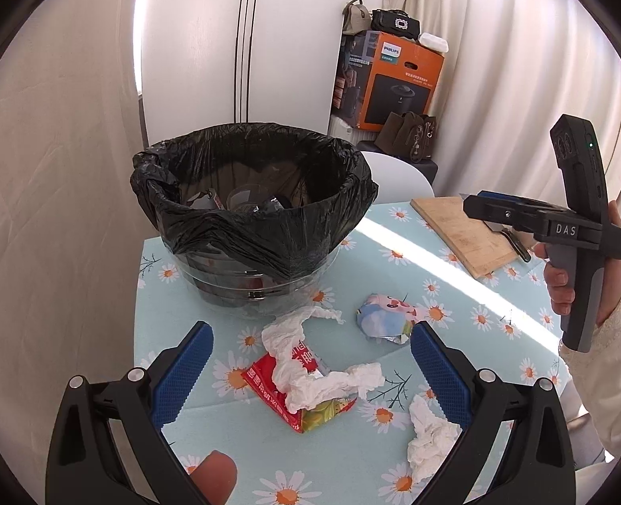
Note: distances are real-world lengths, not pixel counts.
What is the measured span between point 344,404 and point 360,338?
10.5cm

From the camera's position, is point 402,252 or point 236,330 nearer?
point 236,330

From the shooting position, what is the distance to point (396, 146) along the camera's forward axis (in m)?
1.021

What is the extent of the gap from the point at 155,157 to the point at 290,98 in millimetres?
1125

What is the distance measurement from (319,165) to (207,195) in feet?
0.563

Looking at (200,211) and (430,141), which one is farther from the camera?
(430,141)

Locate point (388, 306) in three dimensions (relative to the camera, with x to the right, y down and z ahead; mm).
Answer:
(106, 74, 318)

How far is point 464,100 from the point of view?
850 mm

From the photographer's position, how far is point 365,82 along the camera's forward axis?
36.17 inches

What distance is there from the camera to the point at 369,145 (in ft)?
3.719

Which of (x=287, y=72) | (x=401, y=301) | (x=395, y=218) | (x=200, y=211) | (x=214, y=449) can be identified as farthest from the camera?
(x=287, y=72)

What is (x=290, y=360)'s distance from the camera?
0.240 metres

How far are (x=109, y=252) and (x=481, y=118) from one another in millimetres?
1535

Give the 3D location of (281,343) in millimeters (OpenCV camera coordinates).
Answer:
(-32, 99, 252)

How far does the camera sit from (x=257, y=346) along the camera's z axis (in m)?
0.288

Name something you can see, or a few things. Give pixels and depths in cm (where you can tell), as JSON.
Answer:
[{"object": "cartoon pig wrapper", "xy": [385, 318], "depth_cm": 29.6}, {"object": "black bag", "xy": [252, 206]}, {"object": "crumpled white tissue", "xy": [314, 390], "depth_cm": 21.1}, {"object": "red snack wrapper", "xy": [271, 387], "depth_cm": 23.0}]

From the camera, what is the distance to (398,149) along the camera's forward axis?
3.374ft

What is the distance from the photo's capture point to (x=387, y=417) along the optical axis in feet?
0.772
